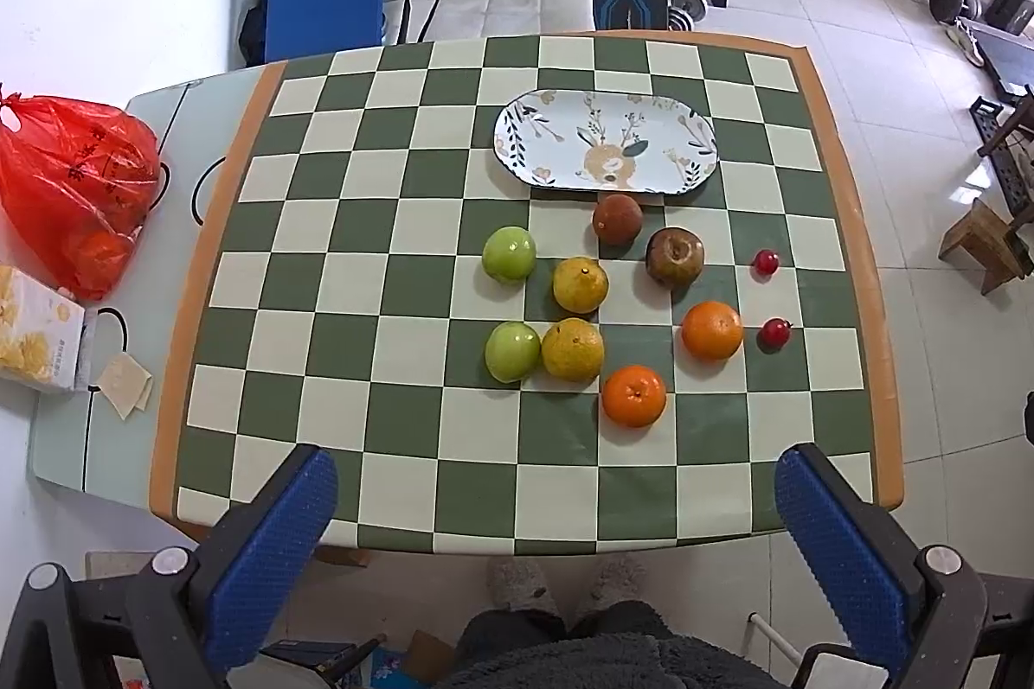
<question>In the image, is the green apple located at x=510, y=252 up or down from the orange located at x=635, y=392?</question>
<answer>Up.</answer>
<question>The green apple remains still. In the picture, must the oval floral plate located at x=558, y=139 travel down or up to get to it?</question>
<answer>Down.</answer>
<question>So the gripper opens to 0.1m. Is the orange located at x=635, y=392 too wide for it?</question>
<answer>Nope.</answer>
